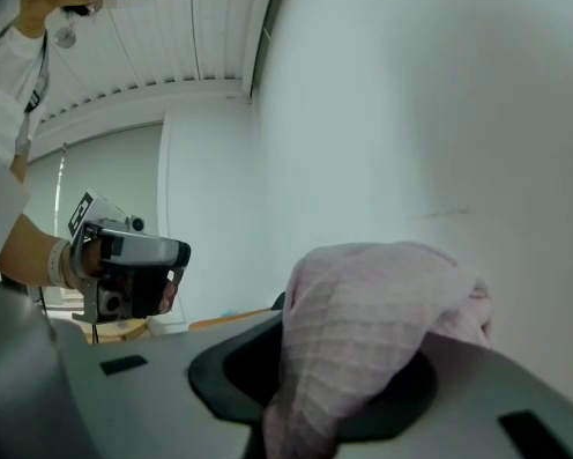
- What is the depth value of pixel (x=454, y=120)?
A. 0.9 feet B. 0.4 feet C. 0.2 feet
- B.
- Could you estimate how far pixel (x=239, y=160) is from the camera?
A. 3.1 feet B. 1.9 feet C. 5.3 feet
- C.
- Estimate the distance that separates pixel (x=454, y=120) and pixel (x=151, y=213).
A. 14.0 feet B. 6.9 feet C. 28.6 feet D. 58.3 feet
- B.
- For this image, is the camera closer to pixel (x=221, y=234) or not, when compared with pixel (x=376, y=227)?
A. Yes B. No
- B.
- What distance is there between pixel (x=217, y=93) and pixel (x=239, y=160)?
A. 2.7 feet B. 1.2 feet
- A.
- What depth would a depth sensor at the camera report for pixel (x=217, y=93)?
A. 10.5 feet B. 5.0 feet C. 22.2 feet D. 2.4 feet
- B.
